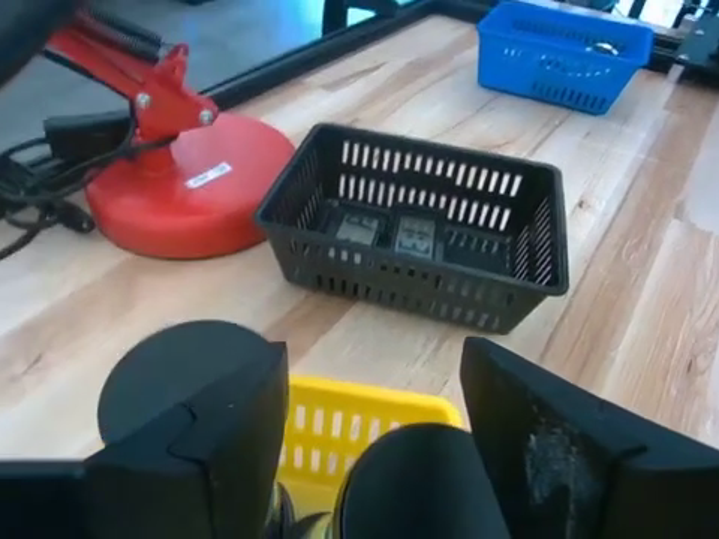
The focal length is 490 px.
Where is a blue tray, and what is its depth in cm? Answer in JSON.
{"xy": [565, 54], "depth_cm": 44.3}
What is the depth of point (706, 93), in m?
0.513
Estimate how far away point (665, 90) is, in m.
0.516
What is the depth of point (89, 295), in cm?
27.6
